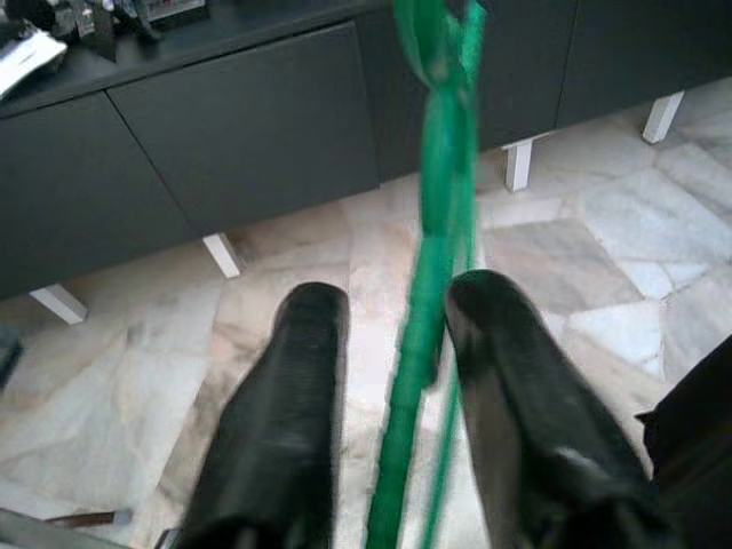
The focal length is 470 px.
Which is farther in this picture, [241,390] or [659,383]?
[659,383]

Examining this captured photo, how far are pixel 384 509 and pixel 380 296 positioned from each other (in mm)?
930

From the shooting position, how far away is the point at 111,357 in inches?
40.33

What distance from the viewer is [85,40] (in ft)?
2.303

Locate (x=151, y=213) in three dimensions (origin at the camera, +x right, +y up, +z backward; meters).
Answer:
(-0.397, 0.110, -0.837)

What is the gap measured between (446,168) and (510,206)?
107.3cm

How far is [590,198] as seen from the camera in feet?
3.564

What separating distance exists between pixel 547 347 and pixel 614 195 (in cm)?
116.1

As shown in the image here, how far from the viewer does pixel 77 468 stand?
0.878 m

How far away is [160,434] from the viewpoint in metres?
0.894

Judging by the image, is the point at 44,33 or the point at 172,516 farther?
the point at 172,516

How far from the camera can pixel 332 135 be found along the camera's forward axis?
2.653 feet

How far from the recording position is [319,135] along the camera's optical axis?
80.3cm

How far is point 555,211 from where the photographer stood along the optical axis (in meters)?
1.079

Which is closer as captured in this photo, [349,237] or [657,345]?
[657,345]

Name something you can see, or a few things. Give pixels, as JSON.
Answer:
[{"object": "green hanger", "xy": [440, 193]}]

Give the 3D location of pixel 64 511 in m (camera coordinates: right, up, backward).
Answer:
(-0.550, -0.427, -0.830)

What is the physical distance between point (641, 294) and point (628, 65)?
435 mm
